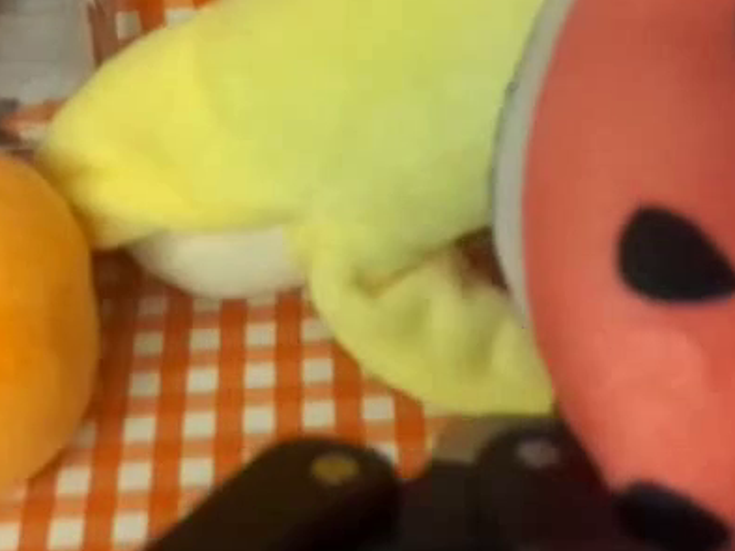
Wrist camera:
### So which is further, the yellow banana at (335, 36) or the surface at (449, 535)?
The yellow banana at (335, 36)

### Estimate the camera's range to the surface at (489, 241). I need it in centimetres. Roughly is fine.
24cm

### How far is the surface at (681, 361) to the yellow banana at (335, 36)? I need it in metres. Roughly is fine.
0.11m

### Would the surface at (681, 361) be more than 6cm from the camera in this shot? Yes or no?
Yes

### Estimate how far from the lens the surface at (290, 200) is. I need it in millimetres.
222mm

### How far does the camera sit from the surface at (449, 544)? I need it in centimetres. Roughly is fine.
12cm

